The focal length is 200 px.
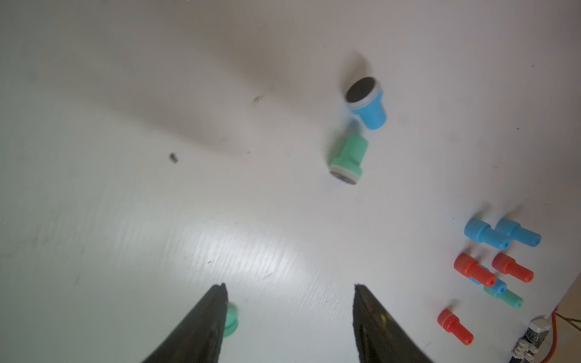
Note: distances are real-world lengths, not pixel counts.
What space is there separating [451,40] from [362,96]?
0.119m

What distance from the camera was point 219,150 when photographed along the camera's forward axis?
14.7 cm

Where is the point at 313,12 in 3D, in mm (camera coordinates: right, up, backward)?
(17, 110, -142)

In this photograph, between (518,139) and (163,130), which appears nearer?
(163,130)

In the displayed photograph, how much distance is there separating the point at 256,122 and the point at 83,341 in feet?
0.673

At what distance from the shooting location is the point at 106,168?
0.129 metres

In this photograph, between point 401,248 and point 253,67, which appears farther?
point 401,248

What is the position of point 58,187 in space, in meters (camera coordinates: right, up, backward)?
(-0.142, -0.004, -0.124)

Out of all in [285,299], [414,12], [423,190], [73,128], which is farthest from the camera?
[423,190]

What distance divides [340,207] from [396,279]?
0.140 m

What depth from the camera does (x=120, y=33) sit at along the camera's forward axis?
0.375ft

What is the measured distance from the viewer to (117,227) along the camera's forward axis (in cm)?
14.0

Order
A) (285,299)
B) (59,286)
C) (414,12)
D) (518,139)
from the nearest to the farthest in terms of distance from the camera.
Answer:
(59,286) < (414,12) < (285,299) < (518,139)

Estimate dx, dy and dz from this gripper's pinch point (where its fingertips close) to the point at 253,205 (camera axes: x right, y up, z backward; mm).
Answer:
(-29, 31, -72)

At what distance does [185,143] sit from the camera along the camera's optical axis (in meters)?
0.139

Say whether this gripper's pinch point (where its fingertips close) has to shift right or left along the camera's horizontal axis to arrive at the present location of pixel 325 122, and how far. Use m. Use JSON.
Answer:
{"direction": "right", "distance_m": 0.030}

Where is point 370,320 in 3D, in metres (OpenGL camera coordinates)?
(0.030, -0.048, -0.075)

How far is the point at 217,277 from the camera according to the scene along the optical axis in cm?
17.5

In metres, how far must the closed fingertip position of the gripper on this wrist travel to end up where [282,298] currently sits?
0.126

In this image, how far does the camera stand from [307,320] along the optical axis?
226 millimetres

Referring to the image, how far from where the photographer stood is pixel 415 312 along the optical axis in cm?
29.3

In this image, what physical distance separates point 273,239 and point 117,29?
0.167 meters

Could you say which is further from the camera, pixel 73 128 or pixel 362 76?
pixel 362 76

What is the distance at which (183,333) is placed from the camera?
0.066m

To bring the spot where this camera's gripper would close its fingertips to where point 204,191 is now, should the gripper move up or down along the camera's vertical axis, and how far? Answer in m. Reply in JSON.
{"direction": "up", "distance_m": 0.043}

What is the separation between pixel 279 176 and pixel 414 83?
0.476ft

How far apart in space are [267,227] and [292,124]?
84 millimetres
